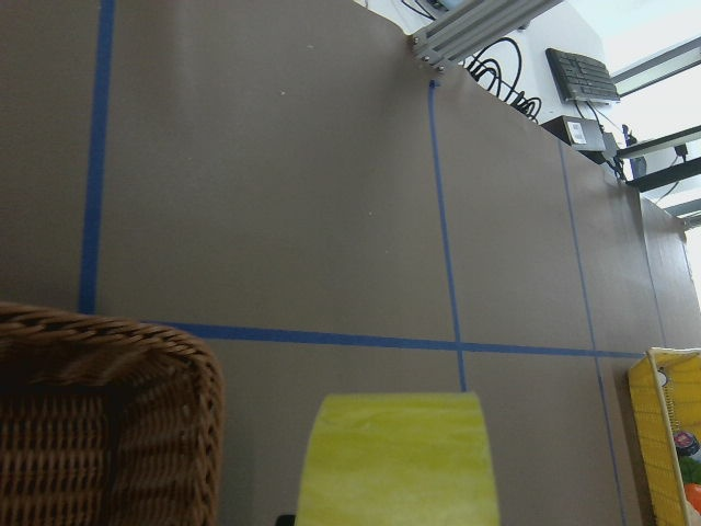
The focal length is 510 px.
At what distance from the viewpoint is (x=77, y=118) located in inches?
13.56

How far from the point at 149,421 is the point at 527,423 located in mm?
507

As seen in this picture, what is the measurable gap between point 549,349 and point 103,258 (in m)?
0.621

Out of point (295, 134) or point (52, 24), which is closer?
point (52, 24)

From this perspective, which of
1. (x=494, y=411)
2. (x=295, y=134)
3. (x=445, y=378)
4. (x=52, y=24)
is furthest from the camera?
(x=494, y=411)

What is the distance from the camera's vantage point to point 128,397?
309mm

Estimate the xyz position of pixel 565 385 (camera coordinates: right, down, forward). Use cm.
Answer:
(31.8, 17.7, 75.2)

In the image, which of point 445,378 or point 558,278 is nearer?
point 445,378

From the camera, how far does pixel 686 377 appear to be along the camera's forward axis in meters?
1.043

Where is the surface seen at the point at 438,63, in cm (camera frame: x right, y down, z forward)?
(11.6, -26.5, 66.6)

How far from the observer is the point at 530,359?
697mm

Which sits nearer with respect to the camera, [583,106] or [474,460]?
[474,460]

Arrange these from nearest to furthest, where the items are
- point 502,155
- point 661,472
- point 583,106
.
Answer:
point 502,155
point 661,472
point 583,106

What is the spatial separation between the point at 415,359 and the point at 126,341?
1.075 feet

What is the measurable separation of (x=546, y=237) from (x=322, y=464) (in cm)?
73.1

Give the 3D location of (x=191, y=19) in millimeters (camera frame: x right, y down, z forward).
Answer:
(-134, -207, 427)

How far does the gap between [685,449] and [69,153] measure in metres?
1.113

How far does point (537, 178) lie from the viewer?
2.759ft

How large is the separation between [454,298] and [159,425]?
389 millimetres

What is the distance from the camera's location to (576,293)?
852mm

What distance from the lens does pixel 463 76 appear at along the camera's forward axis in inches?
29.14

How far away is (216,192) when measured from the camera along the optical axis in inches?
16.09

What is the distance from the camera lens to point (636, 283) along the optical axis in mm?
1076
